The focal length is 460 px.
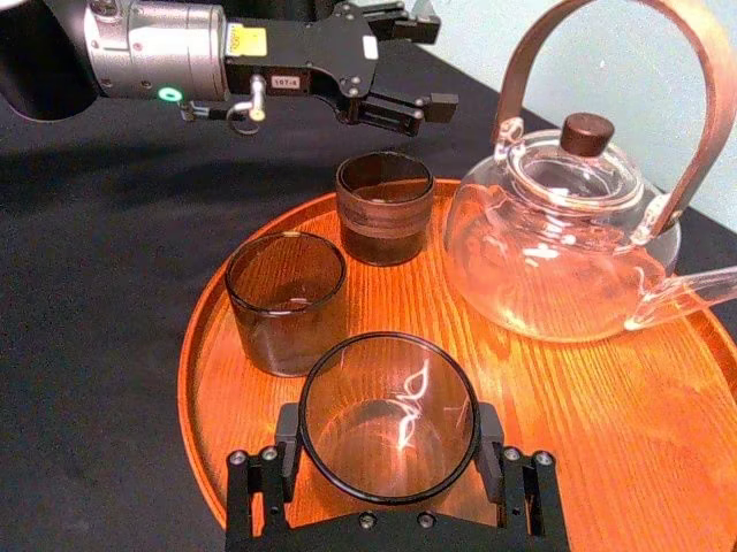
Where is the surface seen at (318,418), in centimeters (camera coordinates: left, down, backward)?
(2.2, 5.6, -18.9)

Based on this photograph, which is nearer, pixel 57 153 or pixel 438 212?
pixel 438 212

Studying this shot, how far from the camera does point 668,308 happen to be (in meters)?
0.249

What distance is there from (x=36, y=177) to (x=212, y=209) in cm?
19.3

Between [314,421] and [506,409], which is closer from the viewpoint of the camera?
[314,421]

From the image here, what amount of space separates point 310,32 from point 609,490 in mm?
328

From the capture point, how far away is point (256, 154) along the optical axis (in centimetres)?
47.4

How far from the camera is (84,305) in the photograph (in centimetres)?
31.7

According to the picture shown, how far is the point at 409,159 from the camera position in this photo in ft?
1.137

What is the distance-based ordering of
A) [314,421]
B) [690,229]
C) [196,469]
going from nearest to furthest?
[314,421] < [196,469] < [690,229]

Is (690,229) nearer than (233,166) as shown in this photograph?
Yes

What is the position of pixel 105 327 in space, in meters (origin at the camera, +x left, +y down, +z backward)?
(0.178, 0.030, -0.302)

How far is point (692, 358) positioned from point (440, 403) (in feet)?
0.633

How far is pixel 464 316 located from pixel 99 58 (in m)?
0.280

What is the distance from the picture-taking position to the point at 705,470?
0.230 m

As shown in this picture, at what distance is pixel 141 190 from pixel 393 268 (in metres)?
0.257

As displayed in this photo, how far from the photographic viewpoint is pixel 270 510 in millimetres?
141

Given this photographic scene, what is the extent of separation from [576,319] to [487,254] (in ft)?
0.212

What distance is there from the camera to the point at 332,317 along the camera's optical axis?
256 millimetres

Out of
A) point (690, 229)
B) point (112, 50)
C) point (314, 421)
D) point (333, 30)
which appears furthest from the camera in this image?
point (690, 229)

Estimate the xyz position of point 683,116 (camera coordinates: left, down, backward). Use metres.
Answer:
(-0.280, -0.150, -0.403)

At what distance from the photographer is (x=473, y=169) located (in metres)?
0.305

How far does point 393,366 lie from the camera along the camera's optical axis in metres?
0.199
